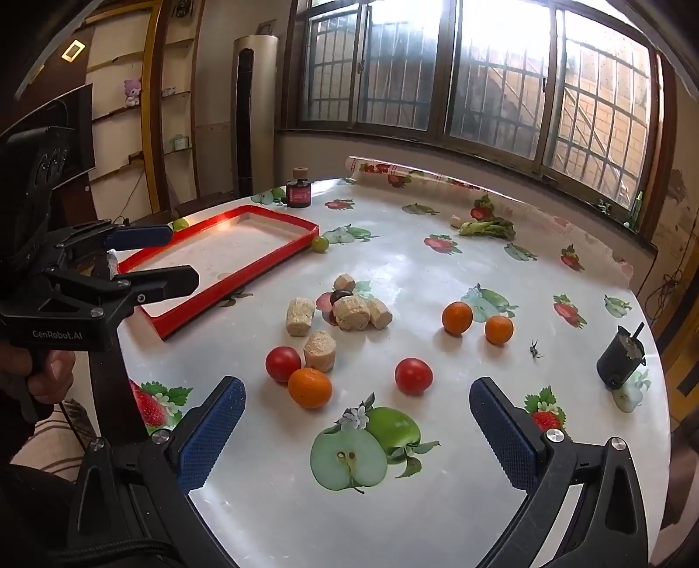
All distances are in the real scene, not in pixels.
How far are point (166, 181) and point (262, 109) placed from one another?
93.5 centimetres

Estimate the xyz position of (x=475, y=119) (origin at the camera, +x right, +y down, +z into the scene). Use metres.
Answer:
(0.695, -1.065, 1.199)

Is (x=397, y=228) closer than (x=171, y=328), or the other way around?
(x=171, y=328)

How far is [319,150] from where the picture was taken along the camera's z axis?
5.859ft

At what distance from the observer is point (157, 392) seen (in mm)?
189

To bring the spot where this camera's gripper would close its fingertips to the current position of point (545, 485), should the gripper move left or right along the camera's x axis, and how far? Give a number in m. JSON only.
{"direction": "right", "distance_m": 0.047}

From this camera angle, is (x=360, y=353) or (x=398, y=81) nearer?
(x=360, y=353)

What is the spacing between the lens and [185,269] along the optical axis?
130mm

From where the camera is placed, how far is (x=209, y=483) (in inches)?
5.70

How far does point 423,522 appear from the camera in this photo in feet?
0.457

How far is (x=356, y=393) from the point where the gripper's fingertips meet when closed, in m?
0.108

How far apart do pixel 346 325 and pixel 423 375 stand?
0.098 meters

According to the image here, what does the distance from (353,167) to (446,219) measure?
1.029 feet

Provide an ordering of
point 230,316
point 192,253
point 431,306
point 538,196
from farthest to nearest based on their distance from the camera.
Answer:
point 538,196 → point 192,253 → point 431,306 → point 230,316

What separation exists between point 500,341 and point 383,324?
0.137 meters

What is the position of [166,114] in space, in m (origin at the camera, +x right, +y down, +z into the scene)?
(-1.464, -1.439, 1.296)

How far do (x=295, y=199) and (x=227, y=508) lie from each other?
1.896 feet

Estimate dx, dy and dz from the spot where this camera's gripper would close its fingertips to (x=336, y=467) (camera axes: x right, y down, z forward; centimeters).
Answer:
(-1.6, 8.8, 4.4)

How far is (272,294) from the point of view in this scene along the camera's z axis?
0.326 meters

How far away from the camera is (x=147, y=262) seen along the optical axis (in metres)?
0.350

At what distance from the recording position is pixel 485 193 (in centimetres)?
60.6

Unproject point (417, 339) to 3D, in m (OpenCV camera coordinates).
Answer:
(0.067, 0.042, 0.285)

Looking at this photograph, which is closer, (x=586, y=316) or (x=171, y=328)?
(x=171, y=328)

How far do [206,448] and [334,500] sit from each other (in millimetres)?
129

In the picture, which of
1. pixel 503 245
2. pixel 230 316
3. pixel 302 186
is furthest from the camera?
pixel 302 186

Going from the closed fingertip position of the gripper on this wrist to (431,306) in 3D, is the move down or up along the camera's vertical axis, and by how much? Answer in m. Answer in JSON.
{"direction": "up", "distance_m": 0.029}

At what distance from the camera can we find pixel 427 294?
1.150 ft
